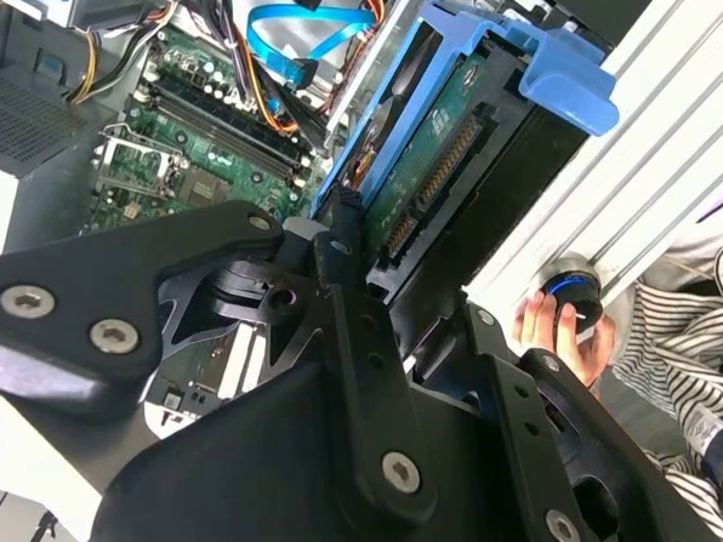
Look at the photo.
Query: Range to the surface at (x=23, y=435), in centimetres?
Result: 6.1
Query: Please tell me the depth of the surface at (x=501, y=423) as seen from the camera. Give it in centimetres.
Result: 8.4
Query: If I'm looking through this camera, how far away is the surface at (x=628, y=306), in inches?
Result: 31.4
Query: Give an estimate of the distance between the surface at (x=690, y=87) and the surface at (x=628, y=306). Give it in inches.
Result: 18.1
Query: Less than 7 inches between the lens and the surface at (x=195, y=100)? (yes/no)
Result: No.
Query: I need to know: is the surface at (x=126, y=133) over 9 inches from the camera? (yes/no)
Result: Yes.
